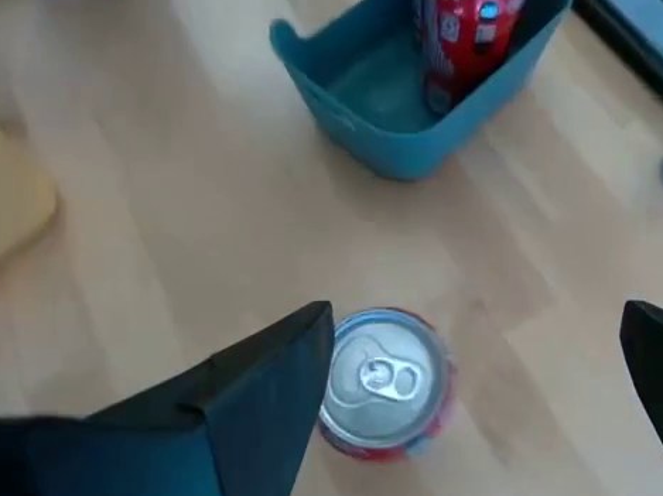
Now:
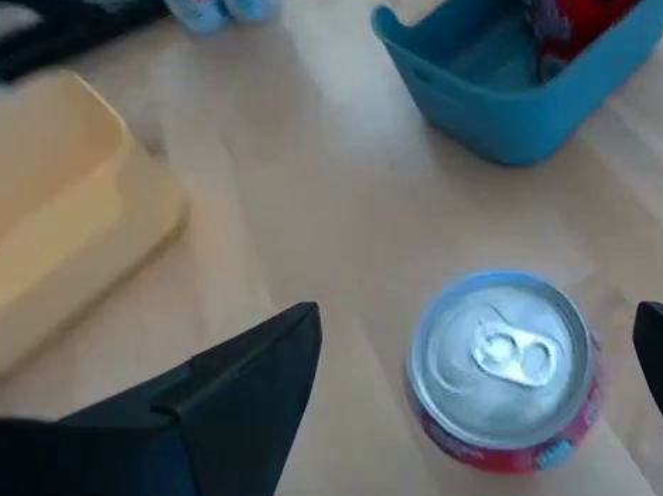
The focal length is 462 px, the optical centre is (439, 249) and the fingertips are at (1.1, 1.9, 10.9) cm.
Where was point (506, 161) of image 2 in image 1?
[392, 177]
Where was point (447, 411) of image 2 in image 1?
[340, 422]
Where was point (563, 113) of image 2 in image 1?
[444, 144]
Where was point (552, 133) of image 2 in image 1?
[433, 159]
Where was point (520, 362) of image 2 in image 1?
[394, 383]
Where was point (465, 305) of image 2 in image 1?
[354, 338]
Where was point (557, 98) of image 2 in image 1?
[440, 134]
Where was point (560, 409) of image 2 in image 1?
[422, 414]
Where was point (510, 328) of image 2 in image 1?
[387, 356]
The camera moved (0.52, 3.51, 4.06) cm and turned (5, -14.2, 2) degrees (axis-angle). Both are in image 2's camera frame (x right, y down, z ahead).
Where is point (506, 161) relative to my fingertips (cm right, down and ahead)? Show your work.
Same point in image 1: (392, 177)
Lens distortion: small
Without the rotation = (392, 177) rotated by (-5, 14.2, -2) degrees = (505, 217)
Disparity in y = 217 − 161 = 56 px
Pixels from centre = 217 − 249 = -32 px
Depth = (focal length × move down − pixels from centre × move ahead) ÷ disparity = (462 × 3.51 − (-32) × 4.06) ÷ 56 = (1621.62 − (-129.92)) ÷ 56 = 1751.54 ÷ 56 = 31.3 cm
Right of the camera = (x − centre x) × depth ÷ focal length = (506 − 439) × 31.3 ÷ 462 = 4.5 cm
Down from the camera = (y − centre y) × depth ÷ focal length = (161 − 249) × 31.3 ÷ 462 = -6.0 cm
Offset = (right, down, depth) − fingertips = (4.5, -6.0, 31.3) − (1.1, 1.9, 10.9) = (3.4, -7.9, 20.4) cm
Would the fingertips close on that exact spot? no
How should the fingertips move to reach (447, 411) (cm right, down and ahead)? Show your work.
Same point in image 1: (340, 422)
Lens distortion: small
Without the rotation = (340, 422) rotated by (-5, 14.2, -2) degrees = (461, 467)
Disparity in y = 467 − 411 = 56 px
Pixels from centre = 467 − 249 = 218 px
Depth = (focal length × move down − pixels from centre × move ahead) ÷ disparity = (462 × 3.51 − 218 × 4.06) ÷ 56 = (1621.62 − 885.08) ÷ 56 = 736.54 ÷ 56 = 13.2 cm
Right of the camera = (x − centre x) × depth ÷ focal length = (447 − 439) × 13.2 ÷ 462 = 0.2 cm
Down from the camera = (y − centre y) × depth ÷ focal length = (411 − 249) × 13.2 ÷ 462 = 4.6 cm
Offset = (right, down, depth) − fingertips = (0.2, 4.6, 13.2) − (1.1, 1.9, 10.9) = (-0.9, 2.7, 2.3) cm
Would the fingertips close on that exact spot? no
